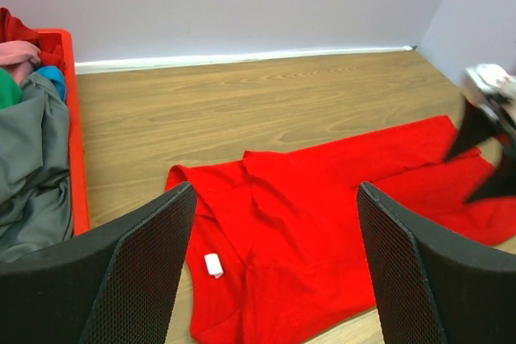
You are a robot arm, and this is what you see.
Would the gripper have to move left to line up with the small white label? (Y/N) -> Y
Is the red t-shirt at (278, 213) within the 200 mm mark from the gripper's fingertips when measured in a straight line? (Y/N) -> N
